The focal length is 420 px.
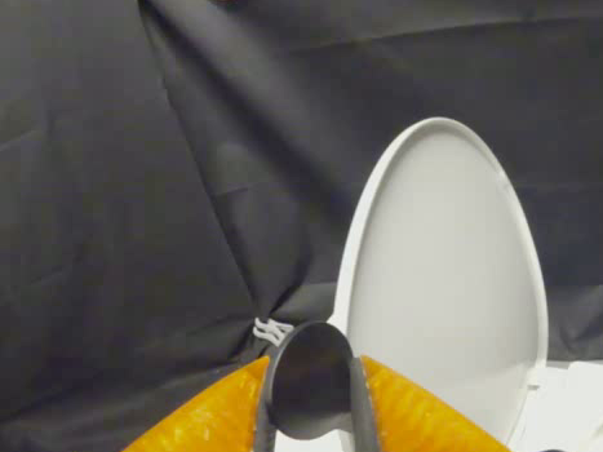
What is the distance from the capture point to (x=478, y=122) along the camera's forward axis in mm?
818

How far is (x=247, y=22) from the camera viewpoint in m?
0.97

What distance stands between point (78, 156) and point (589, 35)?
1266 mm

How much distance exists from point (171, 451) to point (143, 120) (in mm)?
1180

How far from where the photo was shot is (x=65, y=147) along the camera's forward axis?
0.99m

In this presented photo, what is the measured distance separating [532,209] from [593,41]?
46.6 cm

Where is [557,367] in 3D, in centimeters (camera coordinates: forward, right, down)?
(46.0, 34.5, 23.1)

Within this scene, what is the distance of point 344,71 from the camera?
3.027ft

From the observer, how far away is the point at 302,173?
118.5 cm

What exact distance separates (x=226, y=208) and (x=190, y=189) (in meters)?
0.15

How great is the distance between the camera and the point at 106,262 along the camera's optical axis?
112.6 cm

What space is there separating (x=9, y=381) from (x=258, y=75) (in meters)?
1.31

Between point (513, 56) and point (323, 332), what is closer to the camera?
point (323, 332)

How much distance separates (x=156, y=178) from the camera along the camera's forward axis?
1.17m

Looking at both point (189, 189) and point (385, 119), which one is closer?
point (385, 119)

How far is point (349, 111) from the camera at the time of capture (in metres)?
0.99

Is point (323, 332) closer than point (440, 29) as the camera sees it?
Yes

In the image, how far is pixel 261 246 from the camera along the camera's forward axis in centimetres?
136.5

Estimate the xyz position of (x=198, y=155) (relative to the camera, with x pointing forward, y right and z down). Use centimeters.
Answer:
(125.6, -32.4, -24.8)

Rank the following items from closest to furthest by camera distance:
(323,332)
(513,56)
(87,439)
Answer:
(323,332), (513,56), (87,439)

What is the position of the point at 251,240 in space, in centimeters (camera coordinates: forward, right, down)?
(136.1, -16.5, 5.7)

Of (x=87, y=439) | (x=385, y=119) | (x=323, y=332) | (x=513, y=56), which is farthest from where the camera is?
(x=87, y=439)

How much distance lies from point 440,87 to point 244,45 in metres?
0.56
